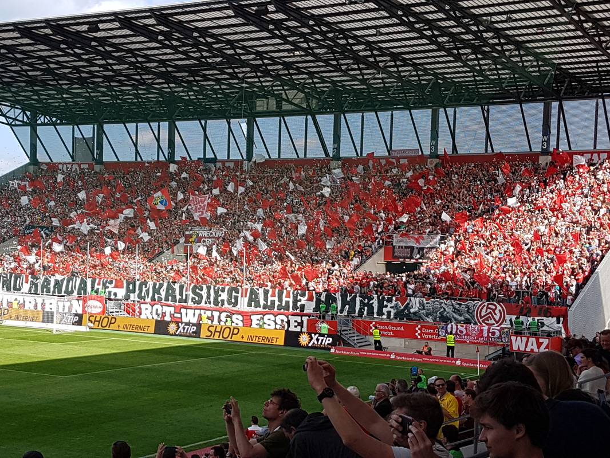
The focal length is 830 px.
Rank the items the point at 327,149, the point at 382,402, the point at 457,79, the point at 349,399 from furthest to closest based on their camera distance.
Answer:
1. the point at 327,149
2. the point at 457,79
3. the point at 382,402
4. the point at 349,399

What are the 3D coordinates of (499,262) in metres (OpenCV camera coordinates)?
(9.34, 1.62, 39.79)

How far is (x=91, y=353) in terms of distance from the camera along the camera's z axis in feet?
111

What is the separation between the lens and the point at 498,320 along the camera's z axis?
3528cm

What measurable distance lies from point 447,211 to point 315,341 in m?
13.3

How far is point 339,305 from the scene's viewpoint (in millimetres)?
40194

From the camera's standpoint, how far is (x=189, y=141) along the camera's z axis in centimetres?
6237

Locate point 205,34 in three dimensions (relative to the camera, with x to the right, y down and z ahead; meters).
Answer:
(-4.73, -9.29, 39.51)

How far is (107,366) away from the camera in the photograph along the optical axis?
30.3 meters

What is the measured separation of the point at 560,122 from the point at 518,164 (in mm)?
3884

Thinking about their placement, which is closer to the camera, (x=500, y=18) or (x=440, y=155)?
(x=500, y=18)

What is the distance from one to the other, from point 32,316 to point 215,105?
21.5 meters

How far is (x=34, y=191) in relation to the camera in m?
65.2

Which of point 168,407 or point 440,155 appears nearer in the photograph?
point 168,407

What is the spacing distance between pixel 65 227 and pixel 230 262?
52.2 ft

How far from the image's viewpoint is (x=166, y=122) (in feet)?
206

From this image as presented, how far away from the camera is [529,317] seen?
34066mm

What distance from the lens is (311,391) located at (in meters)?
26.9

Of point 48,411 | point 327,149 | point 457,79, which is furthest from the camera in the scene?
point 327,149

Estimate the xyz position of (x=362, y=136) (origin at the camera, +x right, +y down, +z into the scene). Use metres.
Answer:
(3.88, -6.29, 56.20)

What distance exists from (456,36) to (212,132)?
89.5 feet

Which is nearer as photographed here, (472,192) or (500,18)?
(500,18)

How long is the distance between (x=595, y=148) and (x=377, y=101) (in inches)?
553
